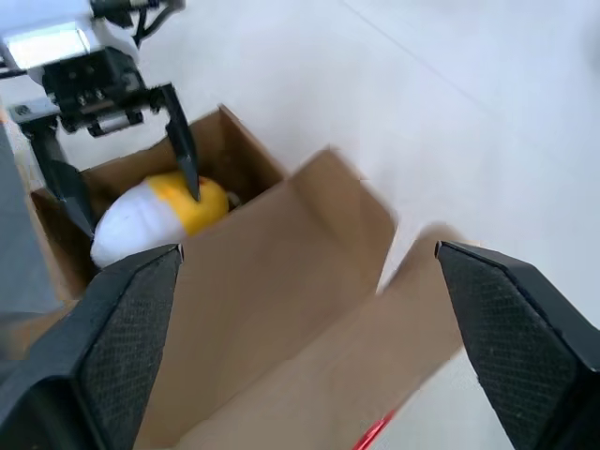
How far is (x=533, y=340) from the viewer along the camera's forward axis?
2.48 inches

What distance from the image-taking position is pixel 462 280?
0.292ft

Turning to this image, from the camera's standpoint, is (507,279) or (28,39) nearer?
(507,279)

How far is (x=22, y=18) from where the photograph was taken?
13.9 cm

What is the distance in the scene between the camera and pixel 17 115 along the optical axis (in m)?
0.195

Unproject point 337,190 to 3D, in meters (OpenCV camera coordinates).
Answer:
(0.024, -0.019, 0.210)

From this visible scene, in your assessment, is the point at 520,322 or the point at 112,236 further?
the point at 112,236

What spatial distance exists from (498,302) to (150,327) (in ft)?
0.236

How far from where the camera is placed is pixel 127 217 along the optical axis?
0.213m

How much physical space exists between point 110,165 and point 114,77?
0.220ft

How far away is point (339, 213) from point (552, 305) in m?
0.150

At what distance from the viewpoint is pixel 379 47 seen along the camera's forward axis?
41.9 centimetres

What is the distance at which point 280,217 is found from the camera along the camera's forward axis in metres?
0.220

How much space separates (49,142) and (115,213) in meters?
0.052

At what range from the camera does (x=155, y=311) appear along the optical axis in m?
0.082

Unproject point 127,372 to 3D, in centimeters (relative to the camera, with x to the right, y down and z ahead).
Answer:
(-3.1, 2.7, 6.7)

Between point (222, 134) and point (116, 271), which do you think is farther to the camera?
point (222, 134)

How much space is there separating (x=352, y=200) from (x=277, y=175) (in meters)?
0.060

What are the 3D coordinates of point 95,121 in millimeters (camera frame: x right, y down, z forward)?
(-113, -58, 207)

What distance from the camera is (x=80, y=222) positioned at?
0.209 m

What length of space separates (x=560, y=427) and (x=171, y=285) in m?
0.085

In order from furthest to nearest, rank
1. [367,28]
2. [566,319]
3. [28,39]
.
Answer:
[367,28] → [28,39] → [566,319]

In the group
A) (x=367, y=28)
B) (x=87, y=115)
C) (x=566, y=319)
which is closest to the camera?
(x=566, y=319)
